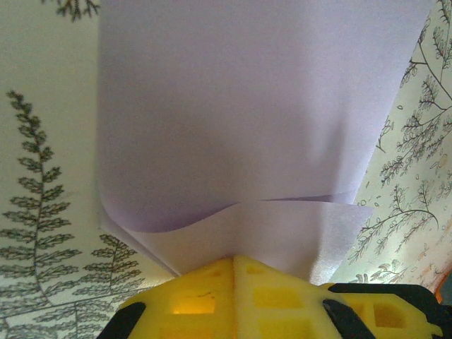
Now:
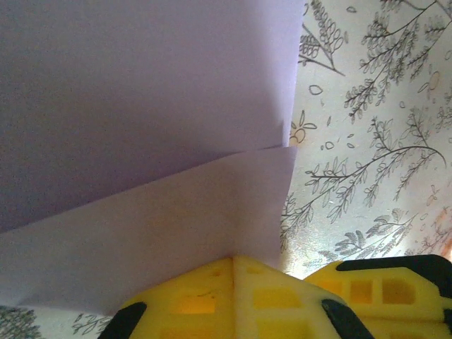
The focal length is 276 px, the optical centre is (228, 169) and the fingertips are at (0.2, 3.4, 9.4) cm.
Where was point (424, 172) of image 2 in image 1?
[421, 232]
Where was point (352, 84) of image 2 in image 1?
[388, 159]
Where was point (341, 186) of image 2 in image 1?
[363, 235]
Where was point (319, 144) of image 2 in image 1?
[357, 201]
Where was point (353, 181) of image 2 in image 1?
[372, 232]
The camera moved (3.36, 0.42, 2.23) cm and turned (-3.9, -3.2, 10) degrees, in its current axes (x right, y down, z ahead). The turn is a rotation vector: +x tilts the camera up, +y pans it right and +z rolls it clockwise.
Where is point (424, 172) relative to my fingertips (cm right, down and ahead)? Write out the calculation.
Same point in image 1: (421, 232)
Lens distortion: small
Corrected for the turn = (421, 232) rotated by (3.9, 3.2, -10) degrees = (450, 178)
Shift in x = 450 − 424 = 26 px
Pixels from centre = 450 − 228 = 222 px
Depth = (focal length × move right − pixels from centre × move ahead) ÷ shift = (276 × 3.36 − 222 × 2.23) ÷ 26 = (927.36 − 495.06) ÷ 26 = 432.3 ÷ 26 = 16.6 cm
Right of the camera ≈ 12.0 cm
Down from the camera ≈ 0.2 cm
Offset = (right, down, depth) − fingertips = (12.0, 0.2, 16.6) − (0.2, 3.4, 9.4) = (11.8, -3.2, 7.2) cm
Between the fingers? no
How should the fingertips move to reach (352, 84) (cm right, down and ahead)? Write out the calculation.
Same point in image 1: (388, 159)
Lens distortion: small
Corrected for the turn = (388, 159) rotated by (3.9, 3.2, -10) degrees = (405, 109)
Shift in x = 405 − 352 = 53 px
Pixels from centre = 405 − 228 = 177 px
Depth = (focal length × move right − pixels from centre × move ahead) ÷ shift = (276 × 3.36 − 177 × 2.23) ÷ 53 = (927.36 − 394.71) ÷ 53 = 532.65 ÷ 53 = 10.0 cm
Right of the camera = (x − centre x) × depth ÷ focal length = (352 − 228) × 10.0 ÷ 276 = 4.5 cm
Down from the camera = (y − centre y) × depth ÷ focal length = (84 − 169) × 10.0 ÷ 276 = -3.1 cm
Offset = (right, down, depth) − fingertips = (4.5, -3.1, 10.0) − (0.2, 3.4, 9.4) = (4.3, -6.5, 0.6) cm
Between the fingers? no
